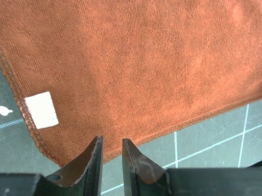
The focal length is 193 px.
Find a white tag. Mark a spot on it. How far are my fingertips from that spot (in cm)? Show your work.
Where the fingertips would meet: at (112, 141), depth ≈ 14.9 cm
White tag: at (41, 110), depth ≈ 14.6 cm
Ahead = object depth − fingertip depth = 14.6 − 14.9 = -0.3 cm
Right of the fingertips ≈ -5.4 cm
Down from the fingertips ≈ -2.4 cm
Straight-line distance = √(ahead² + right² + down²) = √((-0.3)² + (-5.4)² + (-2.4)²) = 5.9 cm
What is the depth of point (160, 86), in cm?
18.2
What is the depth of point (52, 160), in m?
0.17
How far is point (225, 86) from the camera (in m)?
0.21
